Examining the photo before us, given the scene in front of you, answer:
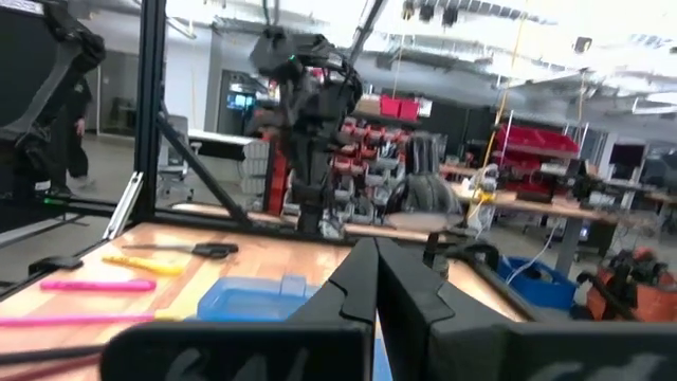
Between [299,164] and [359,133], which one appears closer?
[299,164]

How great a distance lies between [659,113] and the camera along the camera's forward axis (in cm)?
454.5

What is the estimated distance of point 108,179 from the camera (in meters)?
3.252

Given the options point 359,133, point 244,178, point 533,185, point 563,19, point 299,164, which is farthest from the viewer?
point 563,19

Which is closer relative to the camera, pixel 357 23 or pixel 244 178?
pixel 244 178

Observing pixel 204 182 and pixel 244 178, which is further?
pixel 244 178

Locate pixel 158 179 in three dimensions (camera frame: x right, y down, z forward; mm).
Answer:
(-398, -28, 746)

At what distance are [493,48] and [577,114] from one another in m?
1.545

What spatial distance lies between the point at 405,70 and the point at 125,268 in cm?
477.7

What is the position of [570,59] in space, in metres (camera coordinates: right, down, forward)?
(3.005, -1.723, 4.428)

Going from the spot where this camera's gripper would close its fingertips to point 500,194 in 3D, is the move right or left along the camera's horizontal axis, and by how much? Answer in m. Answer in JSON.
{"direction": "right", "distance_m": 1.227}

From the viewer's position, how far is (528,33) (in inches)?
167.97

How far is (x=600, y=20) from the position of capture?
3958mm

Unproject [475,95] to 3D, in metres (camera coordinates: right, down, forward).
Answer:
(1.906, -1.355, 4.813)

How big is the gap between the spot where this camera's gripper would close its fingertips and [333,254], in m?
0.625

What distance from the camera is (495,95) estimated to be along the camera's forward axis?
15.802 ft

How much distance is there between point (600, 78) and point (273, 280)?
229.09 inches

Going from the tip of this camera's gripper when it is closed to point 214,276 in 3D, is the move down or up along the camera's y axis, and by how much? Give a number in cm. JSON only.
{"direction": "down", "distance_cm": 11.7}

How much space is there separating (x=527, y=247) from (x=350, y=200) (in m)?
2.206

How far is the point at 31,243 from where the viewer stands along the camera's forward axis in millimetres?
2248

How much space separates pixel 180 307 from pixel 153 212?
0.374m

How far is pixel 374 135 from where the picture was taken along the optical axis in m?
2.250

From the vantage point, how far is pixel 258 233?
76.1 centimetres

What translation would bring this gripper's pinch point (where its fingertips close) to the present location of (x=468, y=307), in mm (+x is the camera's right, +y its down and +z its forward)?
(12, 2, -48)

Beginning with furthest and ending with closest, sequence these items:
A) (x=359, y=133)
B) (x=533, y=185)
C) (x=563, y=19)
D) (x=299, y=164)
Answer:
(x=563, y=19)
(x=533, y=185)
(x=359, y=133)
(x=299, y=164)

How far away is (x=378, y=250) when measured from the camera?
0.093 metres

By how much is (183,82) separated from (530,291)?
4534mm
